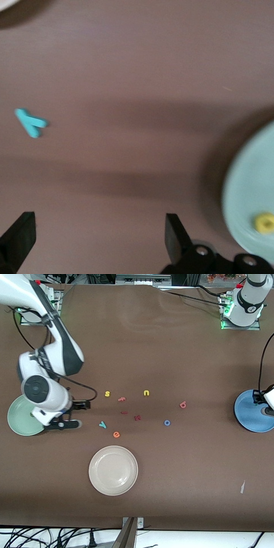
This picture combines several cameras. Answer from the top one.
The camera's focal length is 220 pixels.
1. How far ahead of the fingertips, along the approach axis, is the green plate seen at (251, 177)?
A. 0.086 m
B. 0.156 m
A.
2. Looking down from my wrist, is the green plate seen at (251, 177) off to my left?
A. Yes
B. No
B.
